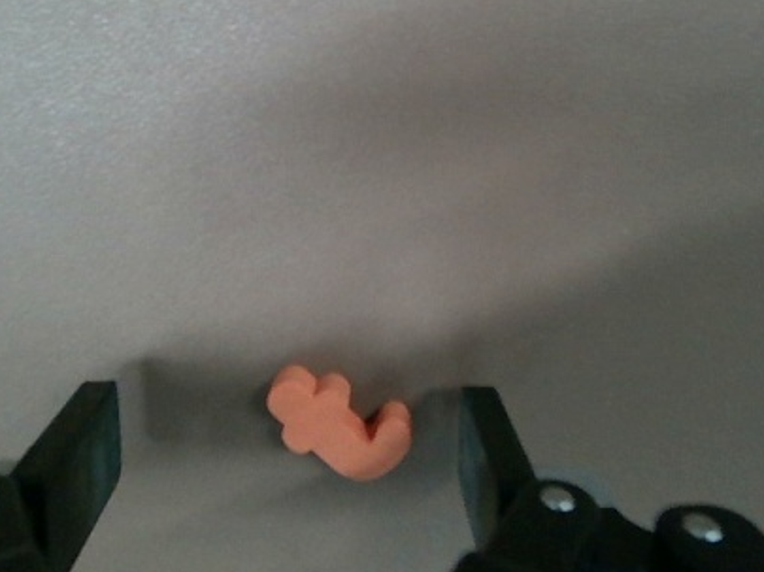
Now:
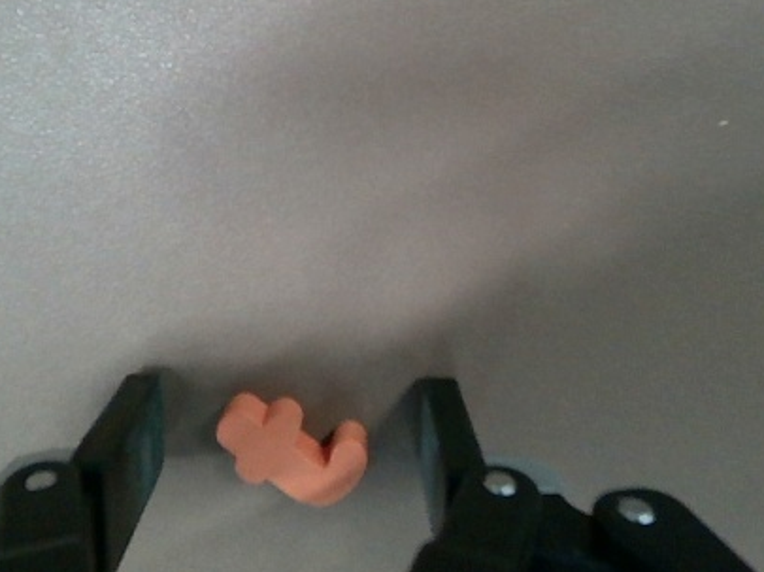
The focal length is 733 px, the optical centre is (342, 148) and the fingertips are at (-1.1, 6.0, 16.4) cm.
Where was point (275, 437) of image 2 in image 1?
[323, 410]
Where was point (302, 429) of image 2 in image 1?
[349, 405]
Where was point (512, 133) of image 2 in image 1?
[549, 152]
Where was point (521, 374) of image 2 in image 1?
[564, 373]
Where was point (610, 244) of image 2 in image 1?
[654, 257]
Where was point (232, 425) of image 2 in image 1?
[283, 394]
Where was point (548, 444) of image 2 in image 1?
[588, 441]
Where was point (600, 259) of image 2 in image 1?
[644, 270]
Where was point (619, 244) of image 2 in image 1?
[663, 257]
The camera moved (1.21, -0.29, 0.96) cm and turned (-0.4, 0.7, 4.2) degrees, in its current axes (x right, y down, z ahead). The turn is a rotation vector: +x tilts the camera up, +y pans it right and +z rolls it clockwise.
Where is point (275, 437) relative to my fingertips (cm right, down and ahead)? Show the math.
In image 1: (323, 410)
Lens distortion: small
Corrected for the turn = (323, 410) rotated by (0.4, -0.7, -4.2) degrees = (333, 405)
Parallax in x = 333 − 275 = 58 px
Pixels from centre = 333 − 342 = -9 px
Depth = (focal length × move right − pixels from centre × move ahead) / parallax = (733 × 1.21 − (-9) × 0.96) / 58 = (886.93 − (-8.64)) / 58 = 895.57 / 58 = 15.4 cm
Right of the camera = (x − centre x) × depth / focal length = (275 − 342) × 15.4 / 733 = -1.4 cm
Down from the camera = (y − centre y) × depth / focal length = (437 − 148) × 15.4 / 733 = 6.1 cm
From the fingertips = (right, down, depth) − fingertips = (-1.4, 6.1, 15.4) − (-1.1, 6.0, 16.4) = (-0.3, 0.1, -1.0) cm
Would closing now pinch that exact spot? yes
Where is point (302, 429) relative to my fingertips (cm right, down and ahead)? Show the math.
In image 1: (349, 405)
Lens distortion: small
Corrected for the turn = (349, 405) rotated by (0.4, -0.7, -4.2) degrees = (359, 398)
Parallax in x = 359 − 302 = 57 px
Pixels from centre = 359 − 342 = 17 px
Depth = (focal length × move right − pixels from centre × move ahead) / parallax = (733 × 1.21 − 17 × 0.96) / 57 = (886.93 − 16.32) / 57 = 870.61 / 57 = 15.3 cm
Right of the camera = (x − centre x) × depth / focal length = (302 − 342) × 15.3 / 733 = -0.8 cm
Down from the camera = (y − centre y) × depth / focal length = (429 − 148) × 15.3 / 733 = 5.9 cm
From the fingertips = (right, down, depth) − fingertips = (-0.8, 5.9, 15.3) − (-1.1, 6.0, 16.4) = (0.3, -0.1, -1.1) cm
Would closing now pinch that exact spot? yes
